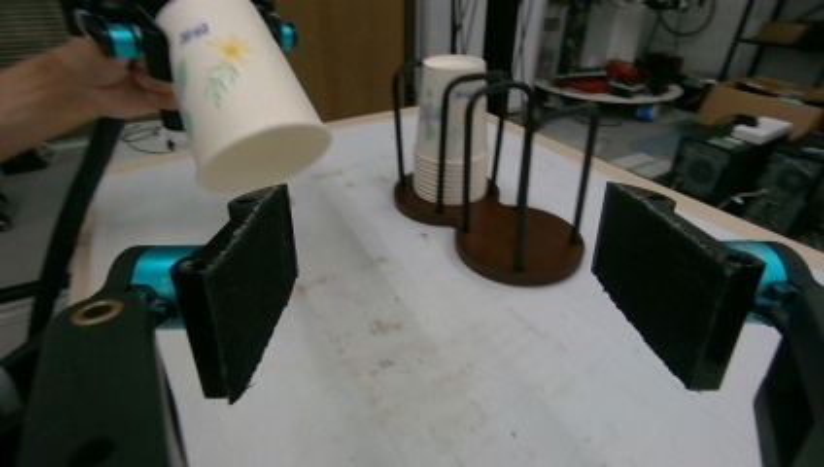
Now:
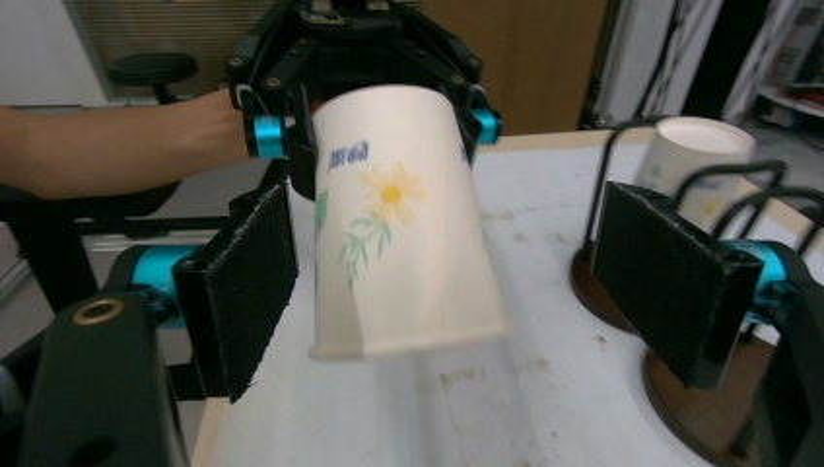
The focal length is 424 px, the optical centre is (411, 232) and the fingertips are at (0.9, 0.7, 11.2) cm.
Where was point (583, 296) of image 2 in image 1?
[406, 210]
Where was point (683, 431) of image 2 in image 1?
[487, 269]
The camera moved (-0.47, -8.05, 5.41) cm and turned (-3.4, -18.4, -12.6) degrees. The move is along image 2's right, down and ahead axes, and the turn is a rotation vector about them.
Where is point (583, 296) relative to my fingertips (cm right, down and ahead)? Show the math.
Match in image 1: (406, 210)
Lens distortion: small
With the camera's turn undone = (406, 210) rotated by (3.4, 18.4, 12.6) degrees = (554, 198)
Parallax in y = 198 − 296 = -98 px
Pixels from centre = 198 − 232 = -34 px
Depth = (focal length × move down − pixels from centre × move ahead) ÷ parallax = (424 × (-8.05) − (-34) × 5.41) ÷ (-98) = (-3413.2 − (-183.94)) ÷ (-98) = -3229.26 ÷ (-98) = 33.0 cm
Right of the camera = (x − centre x) × depth ÷ focal length = (583 − 411) × 33.0 ÷ 424 = 13.4 cm
Down from the camera = (y − centre y) × depth ÷ focal length = (296 − 232) × 33.0 ÷ 424 = 5.0 cm
Offset = (right, down, depth) − fingertips = (13.4, 5.0, 33.0) − (0.9, 0.7, 11.2) = (12.5, 4.3, 21.8) cm
If I closed now, would that point be between the fingertips? no
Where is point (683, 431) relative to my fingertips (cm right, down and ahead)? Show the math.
Match in image 1: (487, 269)
Lens distortion: small
With the camera's turn undone = (487, 269) rotated by (3.4, 18.4, 12.6) degrees = (631, 280)
Parallax in y = 280 − 431 = -151 px
Pixels from centre = 280 − 232 = 48 px
Depth = (focal length × move down − pixels from centre × move ahead) ÷ parallax = (424 × (-8.05) − 48 × 5.41) ÷ (-151) = (-3413.2 − 259.68) ÷ (-151) = -3672.88 ÷ (-151) = 24.3 cm
Right of the camera = (x − centre x) × depth ÷ focal length = (683 − 411) × 24.3 ÷ 424 = 15.6 cm
Down from the camera = (y − centre y) × depth ÷ focal length = (431 − 232) × 24.3 ÷ 424 = 11.4 cm
Offset = (right, down, depth) − fingertips = (15.6, 11.4, 24.3) − (0.9, 0.7, 11.2) = (14.7, 10.7, 13.1) cm
If I closed now, would that point be between the fingertips? no
